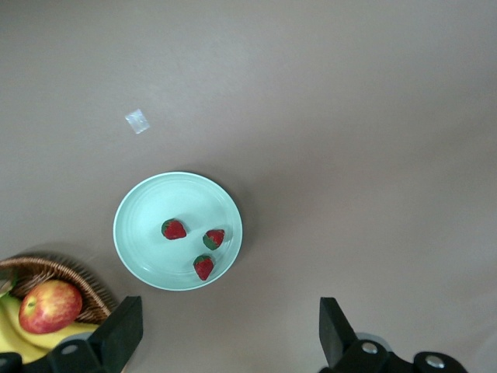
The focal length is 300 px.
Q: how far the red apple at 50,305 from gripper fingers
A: 38.4 centimetres.
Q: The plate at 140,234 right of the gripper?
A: No.
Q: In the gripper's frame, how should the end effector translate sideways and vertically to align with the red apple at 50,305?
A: 27.1 centimetres left, 12.2 centimetres down.
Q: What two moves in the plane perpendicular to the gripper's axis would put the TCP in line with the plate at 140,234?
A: 16.8 centimetres left, 3.7 centimetres down.
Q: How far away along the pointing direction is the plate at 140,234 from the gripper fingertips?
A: 31.5 centimetres.
